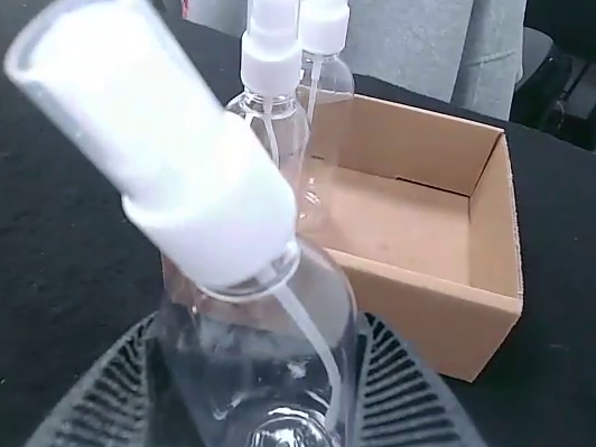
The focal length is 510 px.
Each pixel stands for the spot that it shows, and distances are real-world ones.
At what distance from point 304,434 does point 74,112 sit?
0.082 metres

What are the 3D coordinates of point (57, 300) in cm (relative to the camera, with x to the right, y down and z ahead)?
(-11.4, 3.7, 23.5)

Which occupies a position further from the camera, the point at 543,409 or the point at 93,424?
the point at 543,409

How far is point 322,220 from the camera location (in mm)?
296

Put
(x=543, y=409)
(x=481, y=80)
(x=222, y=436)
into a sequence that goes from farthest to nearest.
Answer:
(x=481, y=80) → (x=543, y=409) → (x=222, y=436)

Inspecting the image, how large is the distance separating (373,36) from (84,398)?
62.7 centimetres

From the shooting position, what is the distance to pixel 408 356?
0.105 meters

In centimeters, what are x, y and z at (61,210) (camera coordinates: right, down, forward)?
(-13.3, -0.8, 28.0)

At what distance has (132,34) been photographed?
0.208ft

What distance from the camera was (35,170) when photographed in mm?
303

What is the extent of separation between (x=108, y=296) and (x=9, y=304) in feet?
0.145

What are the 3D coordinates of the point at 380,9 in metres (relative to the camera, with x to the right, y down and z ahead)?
(0.099, -0.258, 0.627)

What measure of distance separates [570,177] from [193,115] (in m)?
0.346

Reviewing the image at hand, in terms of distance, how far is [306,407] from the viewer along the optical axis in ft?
0.355

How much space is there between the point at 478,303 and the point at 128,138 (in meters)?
0.170

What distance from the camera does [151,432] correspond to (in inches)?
3.61

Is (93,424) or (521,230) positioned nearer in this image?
(93,424)

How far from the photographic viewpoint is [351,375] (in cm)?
11.1

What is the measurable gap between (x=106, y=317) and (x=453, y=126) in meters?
0.218

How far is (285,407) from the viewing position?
0.352 ft

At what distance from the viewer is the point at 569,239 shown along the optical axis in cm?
30.8

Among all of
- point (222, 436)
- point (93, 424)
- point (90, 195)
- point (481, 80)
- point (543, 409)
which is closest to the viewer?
point (93, 424)

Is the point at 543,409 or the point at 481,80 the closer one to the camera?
the point at 543,409
